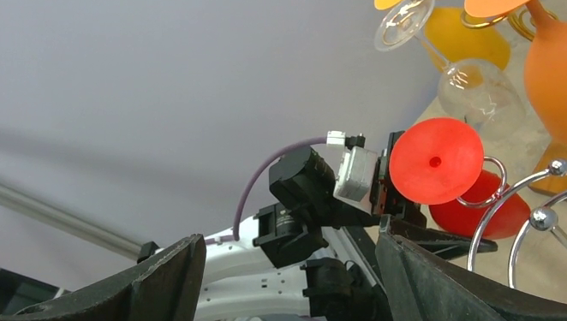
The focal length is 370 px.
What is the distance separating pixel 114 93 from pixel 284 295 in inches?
18.05

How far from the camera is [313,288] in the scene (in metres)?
0.57

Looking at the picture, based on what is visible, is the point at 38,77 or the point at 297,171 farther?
the point at 38,77

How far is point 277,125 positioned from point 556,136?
1.695ft

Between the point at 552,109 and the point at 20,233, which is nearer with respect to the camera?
the point at 552,109

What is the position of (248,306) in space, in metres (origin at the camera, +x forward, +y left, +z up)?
(0.559, 0.052, -0.220)

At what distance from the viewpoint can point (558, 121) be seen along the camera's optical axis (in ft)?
1.02

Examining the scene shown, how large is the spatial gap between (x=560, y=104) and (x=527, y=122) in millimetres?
332

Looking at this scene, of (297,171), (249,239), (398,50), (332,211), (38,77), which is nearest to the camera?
(297,171)

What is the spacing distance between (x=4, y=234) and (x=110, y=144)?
38.5 centimetres

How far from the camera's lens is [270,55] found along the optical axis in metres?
0.71

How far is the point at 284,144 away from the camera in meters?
0.79

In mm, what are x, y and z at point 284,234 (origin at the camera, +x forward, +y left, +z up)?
(470, -2, -94)

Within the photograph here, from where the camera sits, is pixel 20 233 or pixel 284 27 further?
pixel 20 233

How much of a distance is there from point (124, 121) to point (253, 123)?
241 millimetres

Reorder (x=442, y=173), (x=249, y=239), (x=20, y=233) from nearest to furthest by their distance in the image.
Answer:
1. (x=442, y=173)
2. (x=249, y=239)
3. (x=20, y=233)

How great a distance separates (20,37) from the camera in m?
0.60

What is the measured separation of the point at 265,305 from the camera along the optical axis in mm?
562

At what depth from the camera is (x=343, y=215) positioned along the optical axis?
17.60 inches

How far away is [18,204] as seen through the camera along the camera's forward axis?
0.69 metres

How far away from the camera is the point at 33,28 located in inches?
23.77

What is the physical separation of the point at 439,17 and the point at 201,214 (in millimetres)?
604

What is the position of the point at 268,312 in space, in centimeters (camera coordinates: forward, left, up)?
(57.3, 2.3, -23.5)
